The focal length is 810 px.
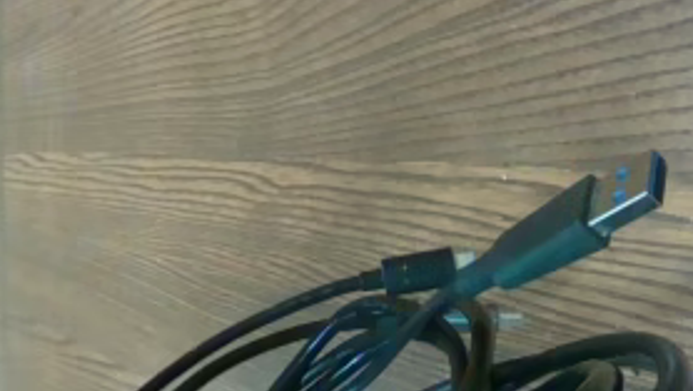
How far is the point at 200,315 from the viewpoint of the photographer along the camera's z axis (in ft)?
1.71

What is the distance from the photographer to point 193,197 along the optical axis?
528mm

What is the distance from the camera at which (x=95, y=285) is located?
0.66 metres

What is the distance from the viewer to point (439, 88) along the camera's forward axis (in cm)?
35.9

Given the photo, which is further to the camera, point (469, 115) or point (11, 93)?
point (11, 93)

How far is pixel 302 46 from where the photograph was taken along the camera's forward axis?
1.430 ft

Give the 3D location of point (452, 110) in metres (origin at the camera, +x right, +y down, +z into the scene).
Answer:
(0.045, -0.035, 0.354)

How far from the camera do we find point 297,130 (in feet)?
1.44

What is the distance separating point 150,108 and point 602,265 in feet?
1.23

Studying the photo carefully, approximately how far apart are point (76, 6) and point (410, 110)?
0.42 m

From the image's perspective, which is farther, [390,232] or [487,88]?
[390,232]

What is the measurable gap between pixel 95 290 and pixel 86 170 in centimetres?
10.0

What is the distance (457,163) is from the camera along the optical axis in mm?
351

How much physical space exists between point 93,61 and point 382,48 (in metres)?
0.35

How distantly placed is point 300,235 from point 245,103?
9.3 cm

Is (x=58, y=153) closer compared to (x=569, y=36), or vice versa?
(x=569, y=36)

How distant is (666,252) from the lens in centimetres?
27.7

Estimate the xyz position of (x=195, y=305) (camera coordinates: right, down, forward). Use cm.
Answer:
(-10.0, 7.3, 52.6)

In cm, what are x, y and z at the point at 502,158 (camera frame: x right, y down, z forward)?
(6.2, -1.4, 33.1)

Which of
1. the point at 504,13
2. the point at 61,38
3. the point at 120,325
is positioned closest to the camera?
the point at 504,13

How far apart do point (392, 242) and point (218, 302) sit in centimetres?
16.5

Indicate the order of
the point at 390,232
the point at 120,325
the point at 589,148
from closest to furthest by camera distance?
1. the point at 589,148
2. the point at 390,232
3. the point at 120,325

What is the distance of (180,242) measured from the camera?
54.1cm
